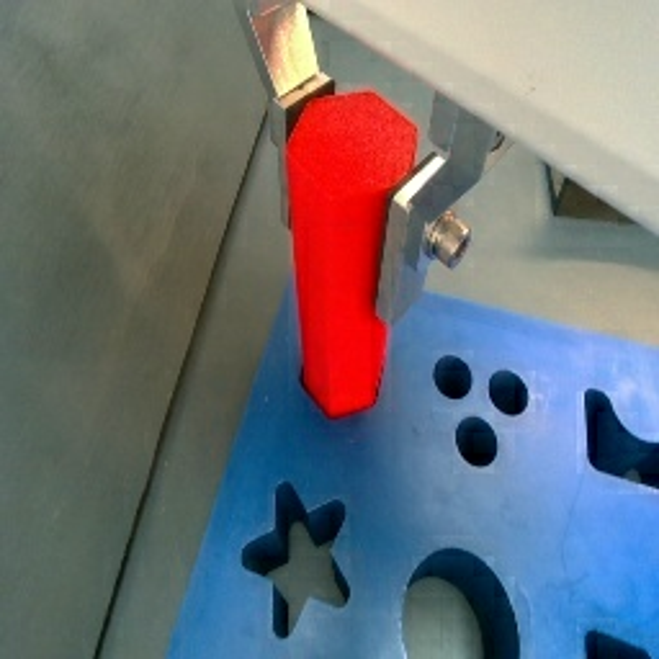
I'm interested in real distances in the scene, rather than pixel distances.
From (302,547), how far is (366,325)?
92 millimetres

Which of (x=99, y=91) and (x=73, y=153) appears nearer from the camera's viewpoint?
(x=73, y=153)

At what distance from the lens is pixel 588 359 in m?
0.196

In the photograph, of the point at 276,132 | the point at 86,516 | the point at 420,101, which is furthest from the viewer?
the point at 420,101

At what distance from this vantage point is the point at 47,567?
18.9cm

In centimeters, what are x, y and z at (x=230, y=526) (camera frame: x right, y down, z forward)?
(-3.9, 6.2, 17.2)

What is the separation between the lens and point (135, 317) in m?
0.246

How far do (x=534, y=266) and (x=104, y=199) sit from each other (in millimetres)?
292

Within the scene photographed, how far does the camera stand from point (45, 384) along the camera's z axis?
0.668 feet

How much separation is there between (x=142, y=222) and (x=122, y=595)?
0.167 metres

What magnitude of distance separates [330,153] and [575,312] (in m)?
0.227

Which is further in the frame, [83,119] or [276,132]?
[83,119]

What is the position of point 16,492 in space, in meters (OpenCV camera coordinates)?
(-0.142, 0.056, 0.186)

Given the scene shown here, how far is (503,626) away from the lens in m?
0.160

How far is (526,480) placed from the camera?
17.2 cm

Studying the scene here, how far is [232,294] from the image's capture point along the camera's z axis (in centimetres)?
29.4

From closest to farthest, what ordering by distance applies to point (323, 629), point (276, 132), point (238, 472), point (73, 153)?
point (276, 132)
point (323, 629)
point (238, 472)
point (73, 153)

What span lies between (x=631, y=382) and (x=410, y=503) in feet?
0.387

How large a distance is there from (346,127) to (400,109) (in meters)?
0.284

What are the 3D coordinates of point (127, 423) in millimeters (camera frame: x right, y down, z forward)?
(-111, 39, 230)

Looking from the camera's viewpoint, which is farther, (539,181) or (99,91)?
(539,181)

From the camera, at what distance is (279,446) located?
0.610ft

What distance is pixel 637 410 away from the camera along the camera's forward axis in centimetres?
18.5
